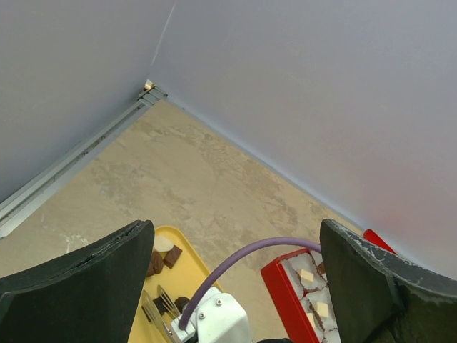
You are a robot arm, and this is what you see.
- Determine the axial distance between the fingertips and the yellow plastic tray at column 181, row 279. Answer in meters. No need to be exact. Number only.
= 0.14
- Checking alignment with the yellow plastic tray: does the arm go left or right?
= left
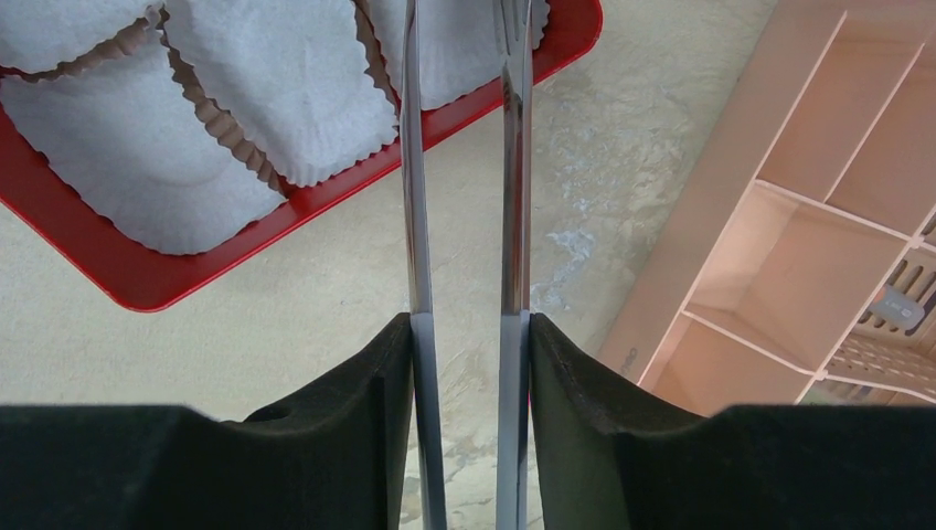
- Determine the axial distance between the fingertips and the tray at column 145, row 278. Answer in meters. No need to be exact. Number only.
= 0.03
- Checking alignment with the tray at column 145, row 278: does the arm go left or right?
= left
